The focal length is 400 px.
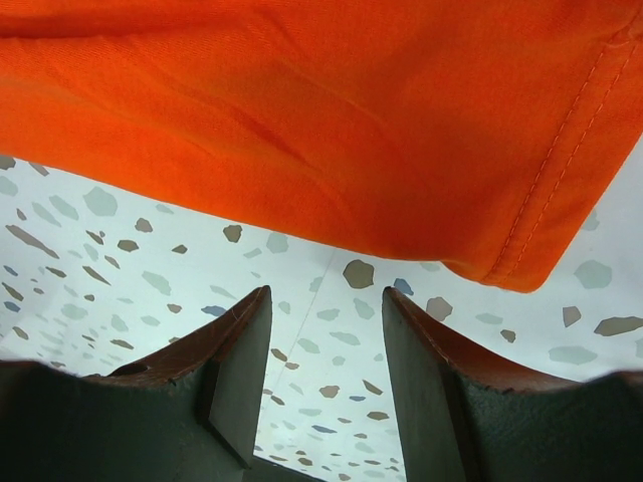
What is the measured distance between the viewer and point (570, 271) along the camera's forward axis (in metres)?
0.151

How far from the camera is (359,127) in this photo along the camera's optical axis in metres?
0.125

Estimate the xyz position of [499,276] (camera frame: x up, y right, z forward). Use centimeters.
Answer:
(-1.1, 6.1, 14.1)

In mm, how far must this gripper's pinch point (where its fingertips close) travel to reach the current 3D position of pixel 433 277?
51

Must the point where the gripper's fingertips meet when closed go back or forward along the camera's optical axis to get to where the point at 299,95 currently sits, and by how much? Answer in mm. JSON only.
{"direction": "back", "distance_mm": 30}

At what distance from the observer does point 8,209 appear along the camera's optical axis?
0.211m

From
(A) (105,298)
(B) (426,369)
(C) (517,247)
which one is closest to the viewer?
(B) (426,369)

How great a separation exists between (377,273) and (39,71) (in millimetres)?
141

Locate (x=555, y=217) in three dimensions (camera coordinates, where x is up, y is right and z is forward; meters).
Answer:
(0.009, 0.070, 0.122)

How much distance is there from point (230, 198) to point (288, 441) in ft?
0.897

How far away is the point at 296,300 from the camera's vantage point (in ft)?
0.670

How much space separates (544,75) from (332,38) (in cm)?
5.7

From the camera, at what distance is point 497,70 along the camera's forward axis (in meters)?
0.105

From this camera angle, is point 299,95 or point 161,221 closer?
point 299,95

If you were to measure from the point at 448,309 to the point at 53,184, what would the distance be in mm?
197

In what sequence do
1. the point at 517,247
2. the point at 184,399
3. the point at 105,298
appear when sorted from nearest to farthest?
1. the point at 184,399
2. the point at 517,247
3. the point at 105,298

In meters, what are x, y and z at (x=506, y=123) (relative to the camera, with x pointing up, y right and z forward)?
(0.036, 0.051, 0.113)

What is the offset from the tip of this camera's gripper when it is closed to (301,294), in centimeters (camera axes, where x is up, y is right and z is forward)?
(-0.6, -1.3, 5.1)

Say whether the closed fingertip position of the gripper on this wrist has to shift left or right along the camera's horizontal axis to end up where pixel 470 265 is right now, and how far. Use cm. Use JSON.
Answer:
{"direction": "right", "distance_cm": 5.2}

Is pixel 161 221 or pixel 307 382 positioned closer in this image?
pixel 161 221

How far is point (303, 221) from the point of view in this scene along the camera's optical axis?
0.153 m

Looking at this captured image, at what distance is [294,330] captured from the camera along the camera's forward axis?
0.737 ft

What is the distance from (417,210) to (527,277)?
0.147 ft

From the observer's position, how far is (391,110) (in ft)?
0.393

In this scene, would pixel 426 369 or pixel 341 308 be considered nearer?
pixel 426 369

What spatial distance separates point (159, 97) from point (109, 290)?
6.50 inches

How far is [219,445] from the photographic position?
79 mm
